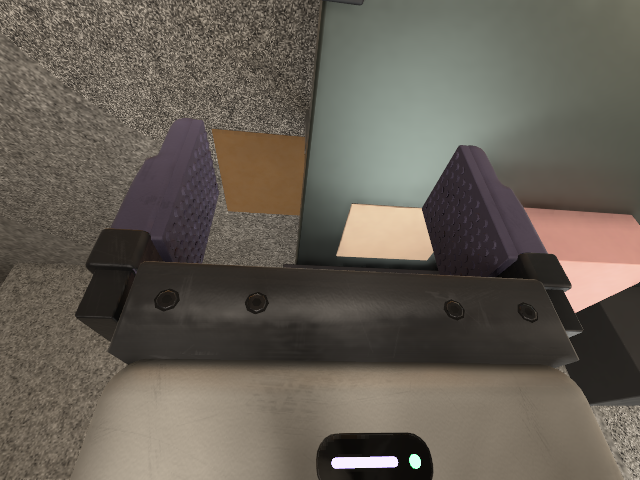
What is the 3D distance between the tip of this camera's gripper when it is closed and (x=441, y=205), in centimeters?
4.9

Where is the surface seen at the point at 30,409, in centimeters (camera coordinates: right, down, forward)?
(-162.8, 95.3, 171.8)

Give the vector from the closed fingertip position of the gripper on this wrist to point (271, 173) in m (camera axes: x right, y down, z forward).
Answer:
(-0.248, -0.305, 1.408)

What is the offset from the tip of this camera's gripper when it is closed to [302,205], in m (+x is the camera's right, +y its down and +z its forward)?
(-0.037, -0.035, 0.439)

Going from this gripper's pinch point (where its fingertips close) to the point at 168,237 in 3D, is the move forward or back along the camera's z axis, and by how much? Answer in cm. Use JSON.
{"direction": "back", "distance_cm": 4.8}

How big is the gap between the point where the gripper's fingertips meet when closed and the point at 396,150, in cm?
37.2

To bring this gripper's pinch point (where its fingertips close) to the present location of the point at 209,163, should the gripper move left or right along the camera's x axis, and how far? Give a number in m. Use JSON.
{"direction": "left", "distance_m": 0.046}

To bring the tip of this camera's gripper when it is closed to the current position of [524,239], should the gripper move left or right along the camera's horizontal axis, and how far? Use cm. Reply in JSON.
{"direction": "right", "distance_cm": 5.7}

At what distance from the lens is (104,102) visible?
1.222m

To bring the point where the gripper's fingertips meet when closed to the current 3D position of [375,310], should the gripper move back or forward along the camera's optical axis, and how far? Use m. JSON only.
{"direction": "back", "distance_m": 0.063}

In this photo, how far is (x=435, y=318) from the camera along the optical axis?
66 mm

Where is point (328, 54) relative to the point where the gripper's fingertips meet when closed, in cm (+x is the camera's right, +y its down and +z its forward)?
(0.6, -18.5, 22.4)

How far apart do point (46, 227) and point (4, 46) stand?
3.844 ft

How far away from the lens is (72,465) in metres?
1.603

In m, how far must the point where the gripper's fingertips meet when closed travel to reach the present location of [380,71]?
0.305

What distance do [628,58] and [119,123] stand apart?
5.128ft

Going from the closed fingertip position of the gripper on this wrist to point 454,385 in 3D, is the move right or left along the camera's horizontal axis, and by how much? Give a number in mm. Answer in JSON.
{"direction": "right", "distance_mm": 21}

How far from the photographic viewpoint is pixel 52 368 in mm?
1844

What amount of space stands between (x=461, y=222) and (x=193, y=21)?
1.227 meters

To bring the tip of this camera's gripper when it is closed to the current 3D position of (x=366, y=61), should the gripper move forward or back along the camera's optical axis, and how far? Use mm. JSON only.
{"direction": "forward", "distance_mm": 231}
